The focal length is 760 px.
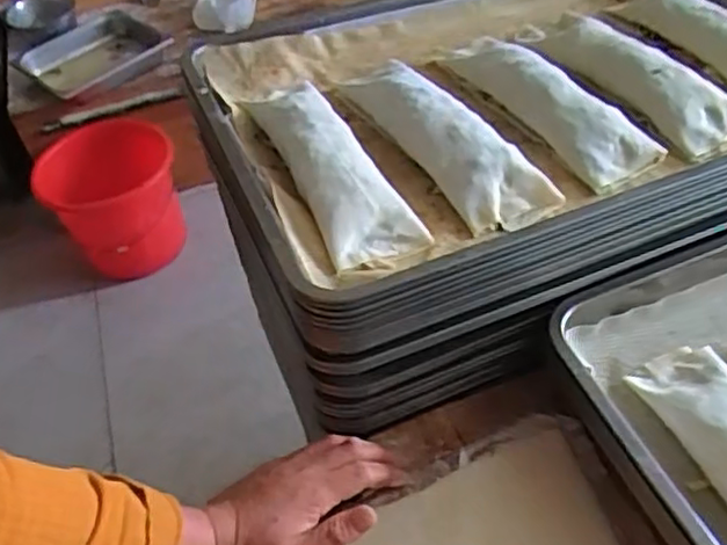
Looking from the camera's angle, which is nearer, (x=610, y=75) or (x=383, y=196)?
(x=383, y=196)

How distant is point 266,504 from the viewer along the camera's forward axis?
0.542 meters

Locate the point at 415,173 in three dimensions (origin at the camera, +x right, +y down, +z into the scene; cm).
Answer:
(4.6, -8.7, 65.9)

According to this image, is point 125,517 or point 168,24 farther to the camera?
point 168,24

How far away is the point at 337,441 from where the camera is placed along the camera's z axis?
23.07 inches

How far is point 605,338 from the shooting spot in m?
0.609

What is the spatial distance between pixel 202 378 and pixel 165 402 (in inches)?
4.05

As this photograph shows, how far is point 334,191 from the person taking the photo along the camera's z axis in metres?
0.613

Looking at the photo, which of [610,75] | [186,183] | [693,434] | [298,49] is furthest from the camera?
[186,183]

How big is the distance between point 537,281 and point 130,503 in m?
0.327

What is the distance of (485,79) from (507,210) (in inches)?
7.05

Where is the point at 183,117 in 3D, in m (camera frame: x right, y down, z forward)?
(-0.434, -0.375, 1.857)

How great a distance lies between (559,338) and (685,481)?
0.440 ft

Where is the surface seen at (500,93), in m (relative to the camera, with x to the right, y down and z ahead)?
(0.132, -0.172, 0.721)

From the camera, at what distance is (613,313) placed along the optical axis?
2.013ft

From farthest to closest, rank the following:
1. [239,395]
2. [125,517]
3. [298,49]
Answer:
[239,395], [298,49], [125,517]

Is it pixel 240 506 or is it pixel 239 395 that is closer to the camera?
pixel 240 506

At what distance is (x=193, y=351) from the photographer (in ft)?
5.805

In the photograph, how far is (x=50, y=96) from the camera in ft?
6.170

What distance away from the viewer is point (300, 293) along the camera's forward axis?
1.746ft

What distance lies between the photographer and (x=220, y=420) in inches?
67.99

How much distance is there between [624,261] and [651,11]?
339 millimetres

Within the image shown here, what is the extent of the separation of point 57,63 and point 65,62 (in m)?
0.020
